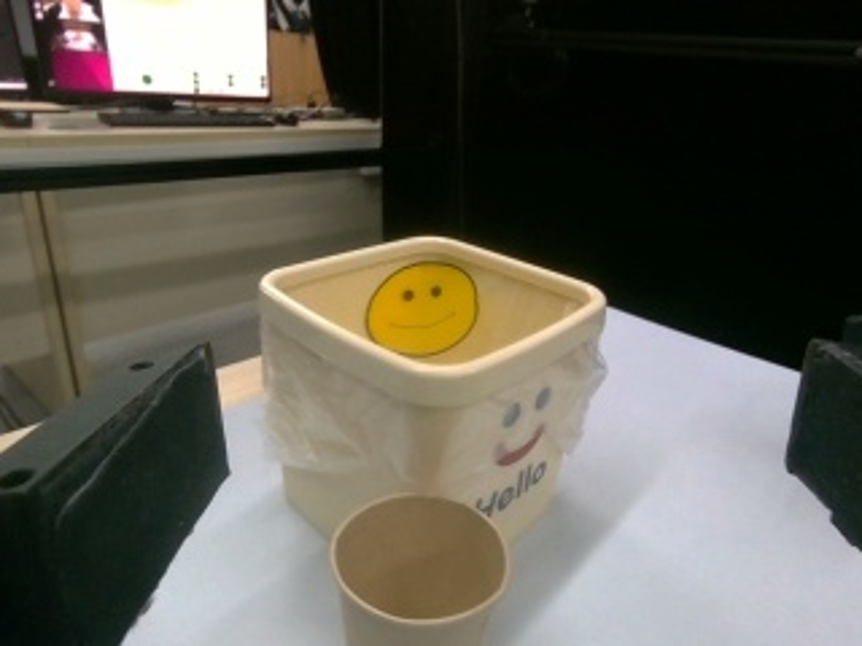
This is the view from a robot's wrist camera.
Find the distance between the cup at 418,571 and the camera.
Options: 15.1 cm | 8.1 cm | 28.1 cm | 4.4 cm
28.1 cm
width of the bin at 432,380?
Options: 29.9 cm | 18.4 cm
18.4 cm
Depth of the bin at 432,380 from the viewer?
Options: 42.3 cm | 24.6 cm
24.6 cm
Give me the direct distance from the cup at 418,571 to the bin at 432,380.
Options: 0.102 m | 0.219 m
0.102 m
